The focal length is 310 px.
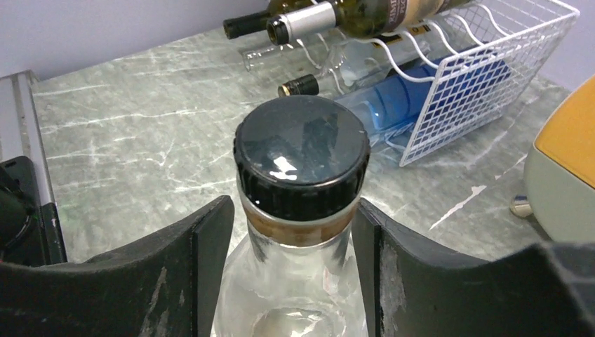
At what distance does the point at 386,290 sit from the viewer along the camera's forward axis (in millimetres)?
89

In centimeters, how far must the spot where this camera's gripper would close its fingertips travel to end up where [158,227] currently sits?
23.4

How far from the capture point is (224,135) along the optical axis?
405 mm

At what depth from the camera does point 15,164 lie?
358 millimetres

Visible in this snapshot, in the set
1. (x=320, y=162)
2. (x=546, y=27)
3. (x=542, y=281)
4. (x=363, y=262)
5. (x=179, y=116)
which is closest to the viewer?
(x=542, y=281)

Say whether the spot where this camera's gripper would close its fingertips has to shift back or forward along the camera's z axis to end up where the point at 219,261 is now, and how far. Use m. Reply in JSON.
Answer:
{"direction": "back", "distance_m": 0.022}

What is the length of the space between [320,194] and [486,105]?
0.373 m

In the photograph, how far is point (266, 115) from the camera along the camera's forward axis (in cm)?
10.1

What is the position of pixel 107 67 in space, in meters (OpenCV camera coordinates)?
(-0.318, -0.163, 0.491)

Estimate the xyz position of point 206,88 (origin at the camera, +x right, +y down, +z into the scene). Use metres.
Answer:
(-0.147, -0.119, 0.462)

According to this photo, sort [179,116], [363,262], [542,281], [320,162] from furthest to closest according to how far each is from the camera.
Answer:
[179,116] > [363,262] > [320,162] > [542,281]

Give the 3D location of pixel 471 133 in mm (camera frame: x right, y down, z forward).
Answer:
(233, -47, 419)

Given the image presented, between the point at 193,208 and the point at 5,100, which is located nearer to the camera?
the point at 193,208

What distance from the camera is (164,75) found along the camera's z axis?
481 millimetres

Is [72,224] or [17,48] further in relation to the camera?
[17,48]

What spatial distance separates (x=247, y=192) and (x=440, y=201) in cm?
31.3

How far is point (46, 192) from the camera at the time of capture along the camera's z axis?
1.130 ft

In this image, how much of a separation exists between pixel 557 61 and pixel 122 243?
0.664 m

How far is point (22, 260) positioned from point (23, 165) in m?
0.132

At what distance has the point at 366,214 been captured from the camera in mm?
117

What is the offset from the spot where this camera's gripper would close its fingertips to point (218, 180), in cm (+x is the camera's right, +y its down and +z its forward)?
(-9.5, -0.2, 21.2)

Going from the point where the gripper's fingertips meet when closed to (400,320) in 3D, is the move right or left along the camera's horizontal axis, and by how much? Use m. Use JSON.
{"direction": "right", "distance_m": 0.030}

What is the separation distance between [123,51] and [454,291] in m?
0.614

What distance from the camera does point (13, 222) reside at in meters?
0.289

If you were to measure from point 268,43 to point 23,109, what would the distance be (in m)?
0.378

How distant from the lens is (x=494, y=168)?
1.251ft

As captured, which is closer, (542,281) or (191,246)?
(542,281)
